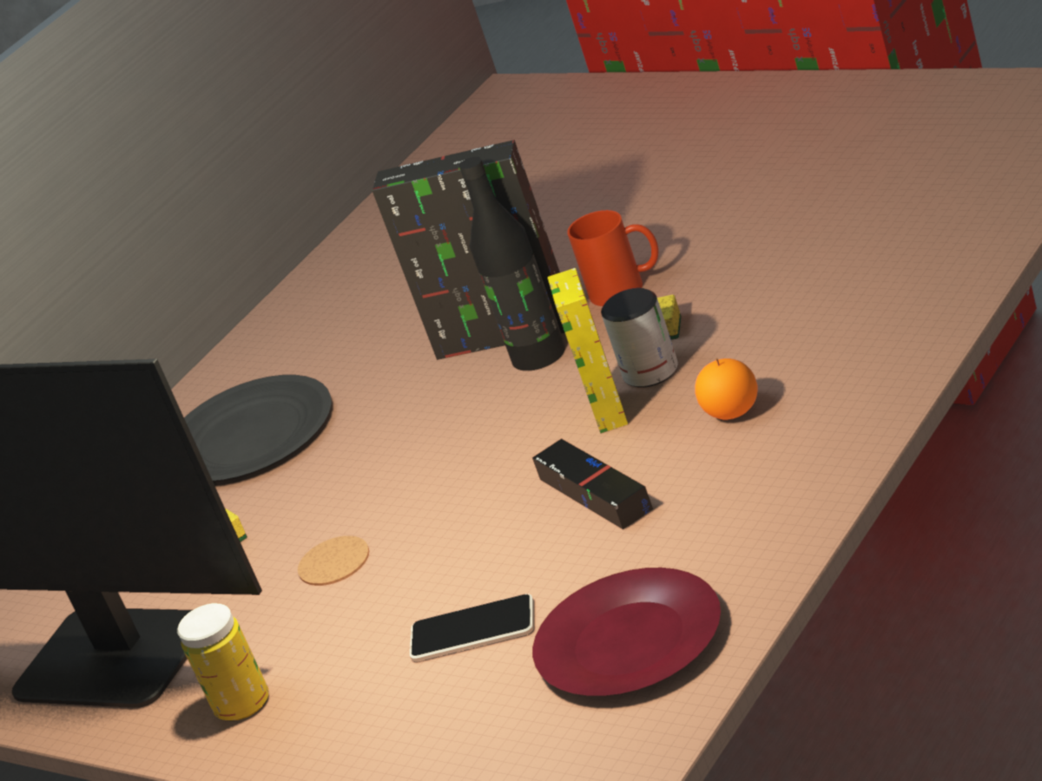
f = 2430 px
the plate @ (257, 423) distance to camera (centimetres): 334
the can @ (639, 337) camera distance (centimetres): 308
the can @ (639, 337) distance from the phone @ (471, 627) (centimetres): 49
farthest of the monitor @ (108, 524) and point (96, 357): point (96, 357)
